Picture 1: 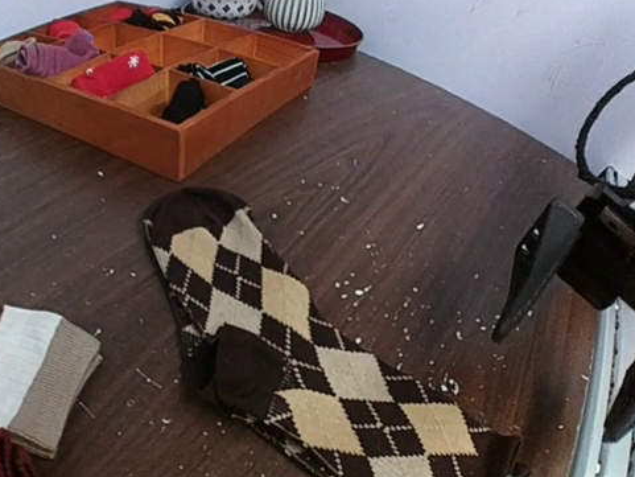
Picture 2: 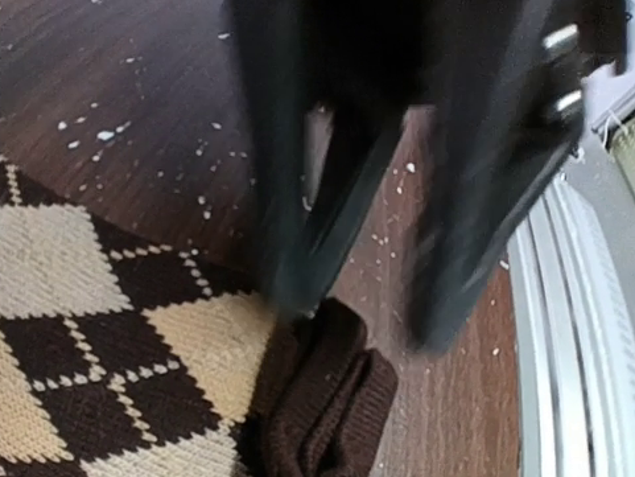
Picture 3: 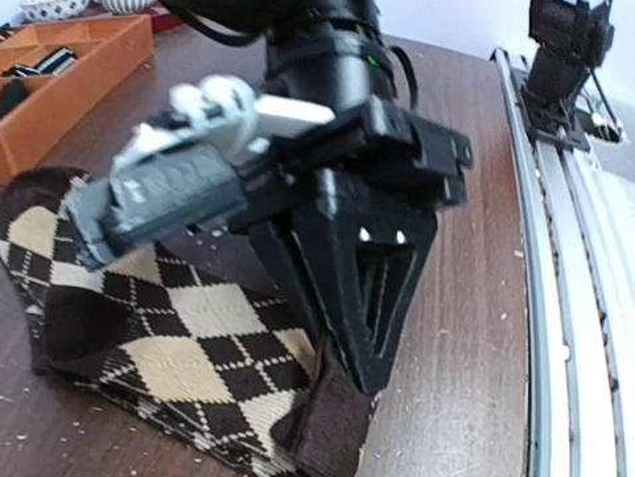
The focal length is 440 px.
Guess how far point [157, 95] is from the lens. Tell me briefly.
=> That's 389 mm.
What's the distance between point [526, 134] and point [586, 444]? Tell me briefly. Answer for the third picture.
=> My estimate is 311 mm.
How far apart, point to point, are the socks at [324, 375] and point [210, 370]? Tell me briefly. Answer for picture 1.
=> ~62 mm
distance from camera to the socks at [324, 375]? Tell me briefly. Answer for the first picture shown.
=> Roughly 236 mm.
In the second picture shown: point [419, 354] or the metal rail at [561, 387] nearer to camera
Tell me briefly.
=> I'd say point [419, 354].
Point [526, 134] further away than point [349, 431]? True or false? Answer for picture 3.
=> True
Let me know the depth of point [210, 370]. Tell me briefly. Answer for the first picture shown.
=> Point [210, 370] sits about 220 mm away.
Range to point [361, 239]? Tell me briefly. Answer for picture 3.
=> That's 163 mm.
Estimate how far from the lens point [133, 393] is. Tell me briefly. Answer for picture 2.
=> About 86 mm from the camera.
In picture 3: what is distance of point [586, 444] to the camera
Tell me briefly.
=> Estimated at 171 mm.
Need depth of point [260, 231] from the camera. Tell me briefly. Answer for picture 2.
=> 93 mm or so.
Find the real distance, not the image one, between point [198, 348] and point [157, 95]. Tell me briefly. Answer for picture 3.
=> Roughly 291 mm in a straight line.
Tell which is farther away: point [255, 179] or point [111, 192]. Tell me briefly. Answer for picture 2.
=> Point [111, 192].
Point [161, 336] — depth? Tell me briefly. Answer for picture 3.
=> Somewhere near 188 mm.
